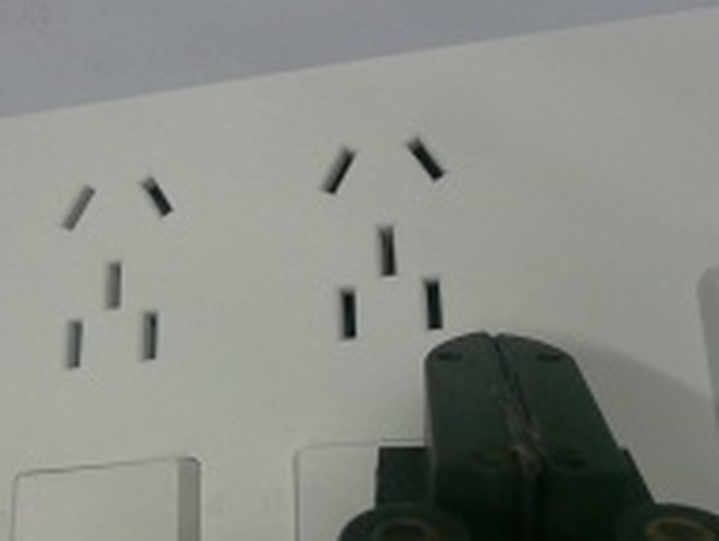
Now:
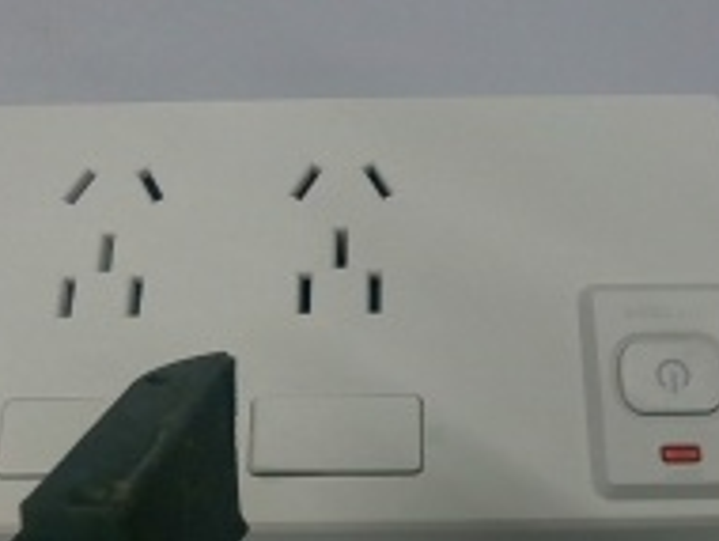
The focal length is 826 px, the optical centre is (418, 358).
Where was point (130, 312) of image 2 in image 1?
[145, 355]
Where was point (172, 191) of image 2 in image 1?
[181, 200]
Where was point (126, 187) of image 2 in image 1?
[130, 202]
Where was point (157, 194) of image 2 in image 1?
[165, 207]
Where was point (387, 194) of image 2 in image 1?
[439, 175]
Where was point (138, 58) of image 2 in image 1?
[146, 38]
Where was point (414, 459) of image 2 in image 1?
hidden
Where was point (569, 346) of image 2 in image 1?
[691, 352]
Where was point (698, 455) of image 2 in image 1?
out of view
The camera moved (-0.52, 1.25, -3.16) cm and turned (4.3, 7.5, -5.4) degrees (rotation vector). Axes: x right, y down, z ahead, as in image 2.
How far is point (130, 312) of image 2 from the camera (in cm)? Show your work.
Same point in image 1: (145, 355)
Lens distortion: small
With the camera's turn undone = (145, 355) rotated by (-4.3, -7.5, 5.4) degrees = (17, 386)
Parallax in x = 17 − 130 = -113 px
Pixels from centre = 17 − 418 = -401 px
Depth = (focal length × move right − pixels from centre × move ahead) / parallax = (826 × (-0.52) − (-401) × (-3.16)) / (-113) = (-429.52 − 1267.16) / (-113) = -1696.68 / (-113) = 15.0 cm
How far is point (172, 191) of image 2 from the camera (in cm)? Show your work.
Same point in image 1: (181, 200)
Lens distortion: small
With the camera's turn undone = (181, 200) rotated by (-4.3, -7.5, 5.4) degrees = (77, 230)
Parallax in x = 77 − 172 = -95 px
Pixels from centre = 77 − 418 = -341 px
Depth = (focal length × move right − pixels from centre × move ahead) / parallax = (826 × (-0.52) − (-341) × (-3.16)) / (-95) = (-429.52 − 1077.56) / (-95) = -1507.08 / (-95) = 15.9 cm
